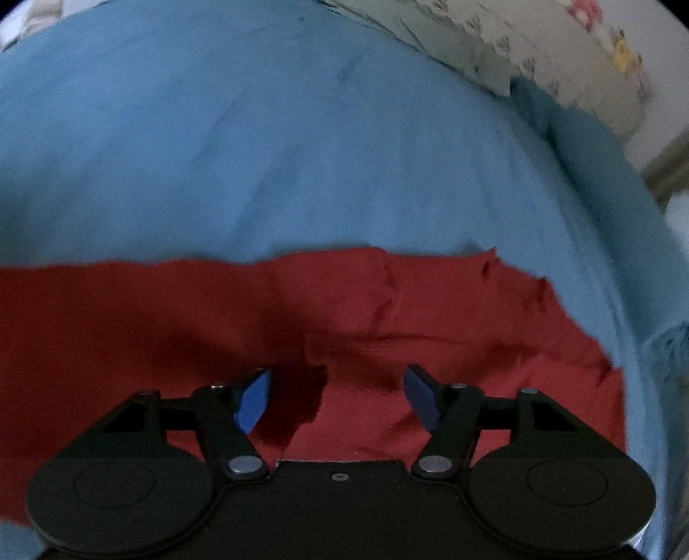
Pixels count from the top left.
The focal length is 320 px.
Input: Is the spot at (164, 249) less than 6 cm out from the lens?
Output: No.
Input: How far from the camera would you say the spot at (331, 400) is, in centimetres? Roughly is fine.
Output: 15
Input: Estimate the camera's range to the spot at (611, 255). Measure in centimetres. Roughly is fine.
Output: 54
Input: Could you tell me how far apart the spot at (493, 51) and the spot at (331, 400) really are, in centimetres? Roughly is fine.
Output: 124
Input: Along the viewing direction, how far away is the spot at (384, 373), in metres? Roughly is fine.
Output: 0.17
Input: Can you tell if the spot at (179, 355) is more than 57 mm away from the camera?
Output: Yes.
